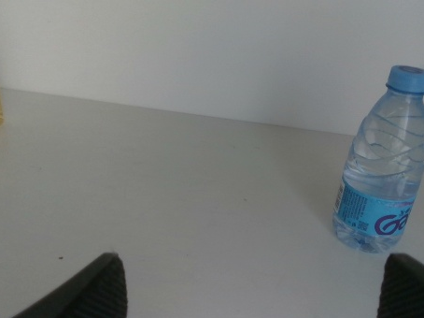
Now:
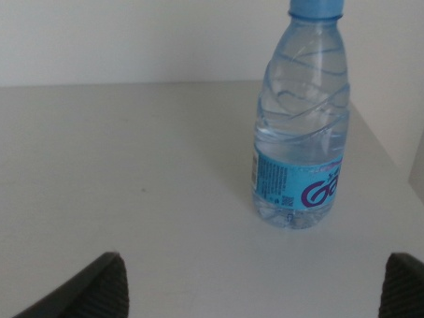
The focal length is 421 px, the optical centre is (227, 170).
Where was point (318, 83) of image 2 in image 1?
[403, 138]
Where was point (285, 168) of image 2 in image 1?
[365, 199]
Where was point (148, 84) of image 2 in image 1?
[252, 123]
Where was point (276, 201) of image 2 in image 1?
[353, 224]
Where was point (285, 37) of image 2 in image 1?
[381, 101]
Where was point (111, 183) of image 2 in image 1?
[221, 192]
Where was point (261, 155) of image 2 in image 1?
[347, 186]
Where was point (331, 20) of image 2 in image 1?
[418, 94]
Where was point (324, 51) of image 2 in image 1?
[410, 116]
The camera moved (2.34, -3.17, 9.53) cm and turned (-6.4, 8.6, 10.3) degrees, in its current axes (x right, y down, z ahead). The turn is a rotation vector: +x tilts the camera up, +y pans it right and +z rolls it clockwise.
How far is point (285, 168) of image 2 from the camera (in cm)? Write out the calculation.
Match in image 1: (365, 199)
Lens distortion: small
Corrected for the turn = (365, 199) rotated by (6.4, -8.6, -10.3) degrees = (297, 133)
Parallax in y = 133 - 168 = -35 px
Pixels from centre = 133 - 170 = -37 px
Depth = (focal length · move down - pixels from centre · move ahead) / parallax = (421 · (-3.17) - (-37) · 9.53) / (-35) = (-1334.57 - (-352.61)) / (-35) = -981.96 / (-35) = 28.1 cm
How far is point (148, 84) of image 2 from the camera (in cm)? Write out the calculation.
Match in image 1: (252, 123)
Lens distortion: small
Corrected for the turn = (252, 123) rotated by (6.4, -8.6, -10.3) degrees = (175, 76)
Parallax in x = 175 - 148 = 27 px
Pixels from centre = 175 - 227 = -52 px
Depth = (focal length · move right - pixels from centre · move ahead) / parallax = (421 · 2.34 - (-52) · 9.53) / 27 = (985.14 - (-495.56)) / 27 = 1480.7 / 27 = 54.8 cm
